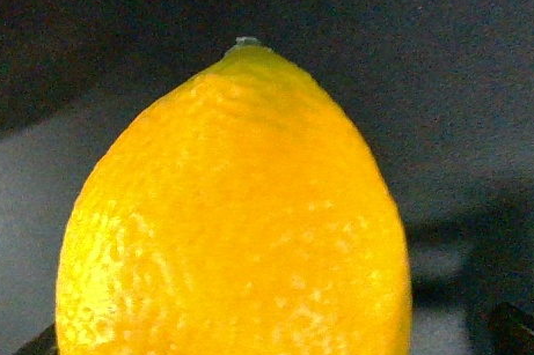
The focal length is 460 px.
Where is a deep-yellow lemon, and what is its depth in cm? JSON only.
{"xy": [236, 281], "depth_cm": 6.3}
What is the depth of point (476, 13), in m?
0.100
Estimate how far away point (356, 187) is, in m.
0.068
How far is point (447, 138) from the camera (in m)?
0.104
